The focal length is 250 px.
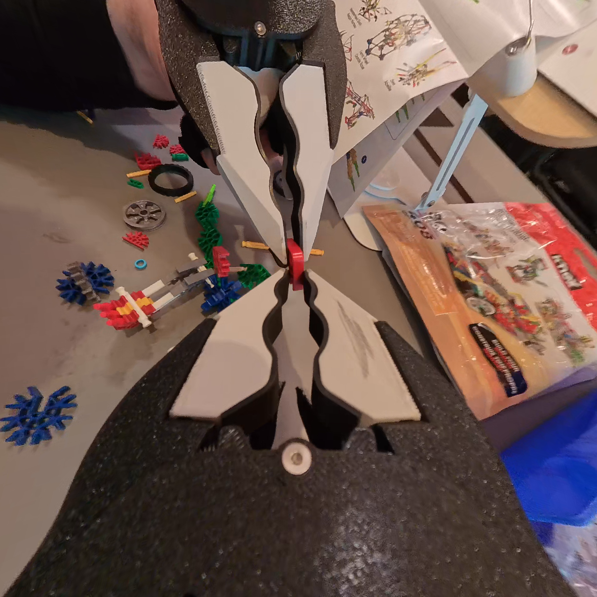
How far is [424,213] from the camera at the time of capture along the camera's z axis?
33.3cm

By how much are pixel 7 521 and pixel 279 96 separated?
28.1 centimetres

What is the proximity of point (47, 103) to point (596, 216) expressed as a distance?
59.92 inches

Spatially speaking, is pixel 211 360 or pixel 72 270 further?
pixel 72 270

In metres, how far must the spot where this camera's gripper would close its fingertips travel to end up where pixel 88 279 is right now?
0.18

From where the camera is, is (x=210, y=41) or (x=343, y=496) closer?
(x=343, y=496)

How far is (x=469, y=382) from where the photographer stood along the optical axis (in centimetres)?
21.4

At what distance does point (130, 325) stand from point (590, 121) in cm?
31.2

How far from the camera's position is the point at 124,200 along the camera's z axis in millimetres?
257

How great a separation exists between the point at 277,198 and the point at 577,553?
367 mm

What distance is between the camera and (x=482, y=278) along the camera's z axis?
0.30 metres

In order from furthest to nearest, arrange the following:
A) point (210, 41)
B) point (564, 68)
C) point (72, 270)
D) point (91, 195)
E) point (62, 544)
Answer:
point (91, 195) → point (72, 270) → point (564, 68) → point (210, 41) → point (62, 544)

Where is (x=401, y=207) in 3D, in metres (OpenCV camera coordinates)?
(0.134, -0.119, 0.325)

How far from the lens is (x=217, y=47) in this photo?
12.4 cm

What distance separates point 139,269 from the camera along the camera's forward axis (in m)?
0.23

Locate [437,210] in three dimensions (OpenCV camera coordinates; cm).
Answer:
(18.9, -12.0, 34.2)

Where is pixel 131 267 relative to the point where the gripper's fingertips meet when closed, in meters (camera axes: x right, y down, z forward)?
(-0.152, -0.013, 0.074)

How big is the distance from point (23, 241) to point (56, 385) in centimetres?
13.5

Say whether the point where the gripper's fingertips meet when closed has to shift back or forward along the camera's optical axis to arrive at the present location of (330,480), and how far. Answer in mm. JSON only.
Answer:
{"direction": "back", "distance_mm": 104}

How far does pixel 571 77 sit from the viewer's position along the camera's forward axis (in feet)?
0.48

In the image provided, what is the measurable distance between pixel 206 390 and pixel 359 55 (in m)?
0.25

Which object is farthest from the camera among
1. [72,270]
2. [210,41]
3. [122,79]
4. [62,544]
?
[122,79]

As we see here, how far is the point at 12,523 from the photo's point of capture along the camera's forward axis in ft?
0.47

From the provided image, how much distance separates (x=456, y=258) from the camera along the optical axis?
0.31m

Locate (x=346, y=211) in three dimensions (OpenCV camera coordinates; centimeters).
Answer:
(5.5, -9.9, 28.4)

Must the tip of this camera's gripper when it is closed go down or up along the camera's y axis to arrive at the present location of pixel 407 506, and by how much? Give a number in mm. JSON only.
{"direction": "down", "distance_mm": 52}

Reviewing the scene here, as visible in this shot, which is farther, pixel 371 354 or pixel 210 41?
pixel 210 41
